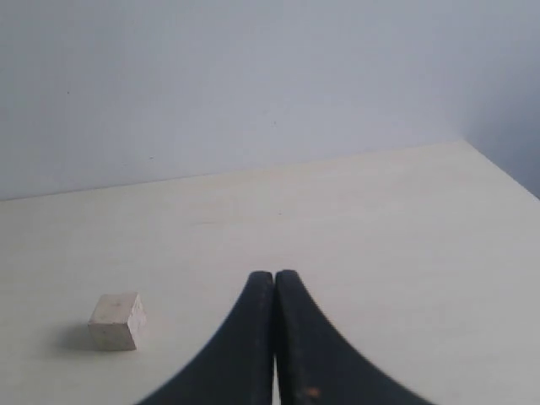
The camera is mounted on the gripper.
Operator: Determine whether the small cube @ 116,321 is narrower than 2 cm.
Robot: No
